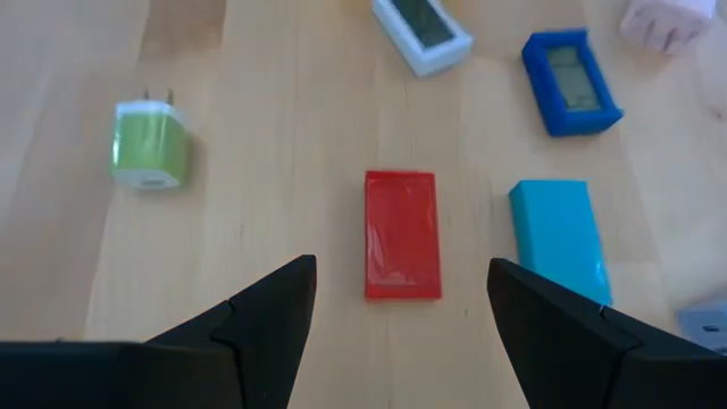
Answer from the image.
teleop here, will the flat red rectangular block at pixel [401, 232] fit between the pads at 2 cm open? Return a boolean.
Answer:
False
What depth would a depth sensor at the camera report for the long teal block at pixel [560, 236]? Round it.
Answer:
17 cm
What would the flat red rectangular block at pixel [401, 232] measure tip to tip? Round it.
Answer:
6 cm
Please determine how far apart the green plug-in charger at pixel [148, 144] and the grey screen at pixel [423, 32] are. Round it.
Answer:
16 cm
